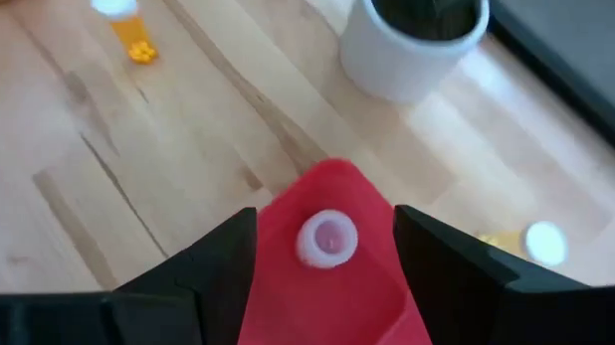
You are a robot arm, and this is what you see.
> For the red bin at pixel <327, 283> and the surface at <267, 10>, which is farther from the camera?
the surface at <267, 10>
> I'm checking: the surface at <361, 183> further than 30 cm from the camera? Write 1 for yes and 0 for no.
0
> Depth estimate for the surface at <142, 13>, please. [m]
0.283 m
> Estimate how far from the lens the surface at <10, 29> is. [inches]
10.4 in
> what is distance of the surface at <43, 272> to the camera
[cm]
21.4 cm
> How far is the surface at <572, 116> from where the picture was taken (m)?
0.300 m
